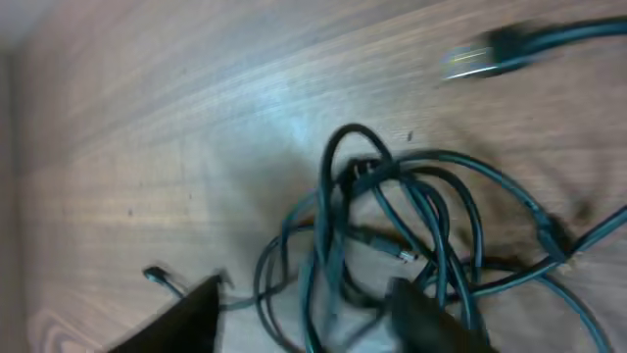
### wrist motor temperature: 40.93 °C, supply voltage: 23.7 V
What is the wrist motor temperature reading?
40.93 °C

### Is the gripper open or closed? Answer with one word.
Open

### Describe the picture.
A tangle of dark cables lies on a wooden surface, with a metal-tipped plug at the upper right and blurry gripper fingers at the bottom edge.

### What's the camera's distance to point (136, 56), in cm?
about 40.7 cm

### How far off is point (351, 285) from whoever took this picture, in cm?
about 24.6 cm

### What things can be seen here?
Dark tangled cables with connectors, a wooden surface, and blurry dark gripper fingers.

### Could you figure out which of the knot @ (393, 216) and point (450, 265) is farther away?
the knot @ (393, 216)

